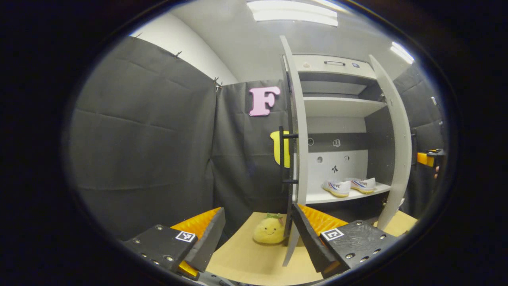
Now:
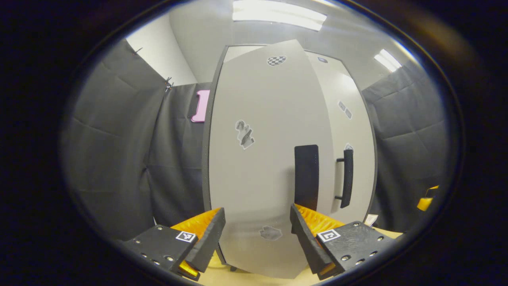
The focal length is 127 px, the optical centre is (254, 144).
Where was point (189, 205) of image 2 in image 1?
[250, 189]
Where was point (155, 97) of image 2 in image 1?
[210, 96]
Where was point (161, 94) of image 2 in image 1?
[214, 93]
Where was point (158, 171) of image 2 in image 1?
[221, 160]
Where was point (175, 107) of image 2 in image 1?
[231, 104]
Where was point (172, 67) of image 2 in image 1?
[214, 68]
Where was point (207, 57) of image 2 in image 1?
[242, 55]
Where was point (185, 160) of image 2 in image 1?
[248, 149]
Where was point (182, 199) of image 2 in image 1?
[244, 183]
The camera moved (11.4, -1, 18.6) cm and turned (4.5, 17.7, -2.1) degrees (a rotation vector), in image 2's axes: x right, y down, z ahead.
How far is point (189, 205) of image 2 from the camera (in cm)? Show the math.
Match in image 1: (250, 189)
Lens distortion: too large to triangulate
Estimated depth: about 73.6 cm
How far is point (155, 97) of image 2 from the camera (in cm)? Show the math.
Match in image 1: (210, 96)
Lens distortion: too large to triangulate
Estimated depth: about 77.0 cm
